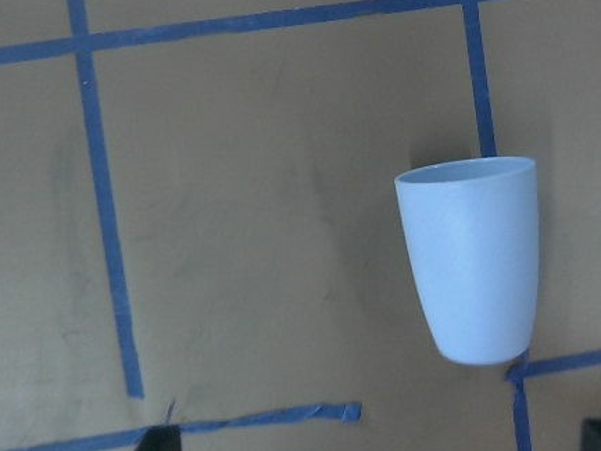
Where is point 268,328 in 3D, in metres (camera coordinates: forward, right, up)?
(0.401, -0.019, -0.063)

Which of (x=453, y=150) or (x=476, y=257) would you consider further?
(x=453, y=150)

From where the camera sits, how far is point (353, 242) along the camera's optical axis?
1.304 feet

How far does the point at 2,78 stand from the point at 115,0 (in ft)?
0.26

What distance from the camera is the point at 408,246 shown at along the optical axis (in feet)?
1.18

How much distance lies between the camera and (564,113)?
1.294ft

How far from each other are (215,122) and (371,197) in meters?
0.10

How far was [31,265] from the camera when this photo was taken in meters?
0.39

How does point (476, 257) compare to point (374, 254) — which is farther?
point (374, 254)

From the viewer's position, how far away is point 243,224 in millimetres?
394

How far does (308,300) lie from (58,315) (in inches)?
5.91

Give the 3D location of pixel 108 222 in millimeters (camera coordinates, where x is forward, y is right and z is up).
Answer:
(391, -114, 2)

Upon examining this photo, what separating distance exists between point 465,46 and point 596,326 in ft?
0.65

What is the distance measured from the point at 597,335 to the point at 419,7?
0.24m

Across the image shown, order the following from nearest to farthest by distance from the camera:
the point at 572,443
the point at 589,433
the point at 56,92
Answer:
the point at 589,433
the point at 56,92
the point at 572,443

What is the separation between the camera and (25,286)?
0.39 metres

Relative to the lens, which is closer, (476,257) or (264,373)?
(476,257)

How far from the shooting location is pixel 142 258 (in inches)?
15.49

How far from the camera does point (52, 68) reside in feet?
1.25

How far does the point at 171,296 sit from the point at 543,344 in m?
0.24

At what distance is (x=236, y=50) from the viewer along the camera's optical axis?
0.38 m

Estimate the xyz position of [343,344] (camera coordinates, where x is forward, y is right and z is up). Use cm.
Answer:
(40.3, 2.7, -7.4)

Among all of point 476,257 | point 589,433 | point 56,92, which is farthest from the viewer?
point 56,92
